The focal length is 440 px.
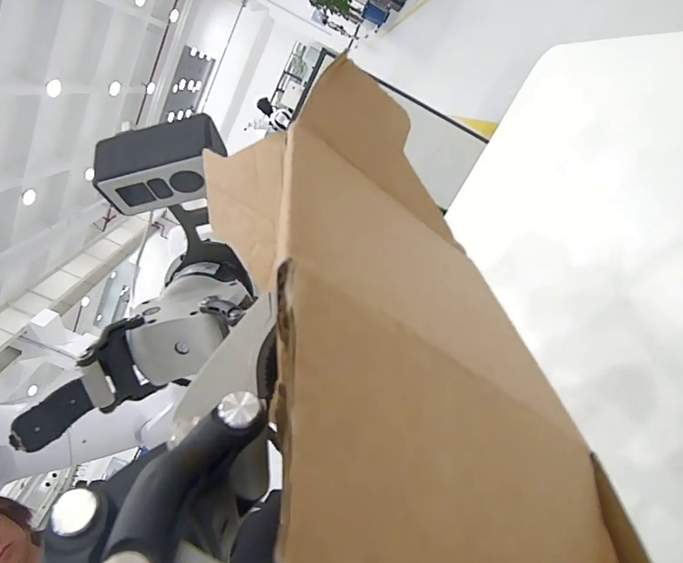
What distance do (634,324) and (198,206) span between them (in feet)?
0.96

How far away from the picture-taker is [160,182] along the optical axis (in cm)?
21.6

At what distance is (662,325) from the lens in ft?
0.88

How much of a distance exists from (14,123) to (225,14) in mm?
3111

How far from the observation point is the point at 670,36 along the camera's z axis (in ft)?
1.11

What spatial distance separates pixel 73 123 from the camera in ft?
17.66

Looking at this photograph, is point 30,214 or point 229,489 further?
point 30,214

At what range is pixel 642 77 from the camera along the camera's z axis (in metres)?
0.36

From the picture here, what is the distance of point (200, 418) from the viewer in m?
0.08

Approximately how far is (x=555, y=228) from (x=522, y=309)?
0.255 feet

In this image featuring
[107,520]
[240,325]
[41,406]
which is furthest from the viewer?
[41,406]

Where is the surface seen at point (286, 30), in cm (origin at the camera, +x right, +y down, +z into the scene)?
(-72.9, -328.8, 551.4)

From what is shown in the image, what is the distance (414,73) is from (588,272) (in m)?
3.15

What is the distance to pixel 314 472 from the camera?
0.06 m

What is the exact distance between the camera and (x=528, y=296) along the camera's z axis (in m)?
0.39

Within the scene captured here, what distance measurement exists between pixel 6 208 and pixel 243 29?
12.508 feet

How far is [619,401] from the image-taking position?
0.27 m

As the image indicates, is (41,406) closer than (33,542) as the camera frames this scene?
Yes

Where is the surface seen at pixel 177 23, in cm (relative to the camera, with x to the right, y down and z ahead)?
(-235.2, -372.0, 591.6)

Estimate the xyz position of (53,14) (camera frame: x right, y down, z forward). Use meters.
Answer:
(-3.187, -2.967, 4.390)

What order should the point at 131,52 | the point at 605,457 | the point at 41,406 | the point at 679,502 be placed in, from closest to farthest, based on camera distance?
the point at 41,406
the point at 679,502
the point at 605,457
the point at 131,52

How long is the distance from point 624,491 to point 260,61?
636.8 cm

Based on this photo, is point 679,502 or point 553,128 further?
point 553,128
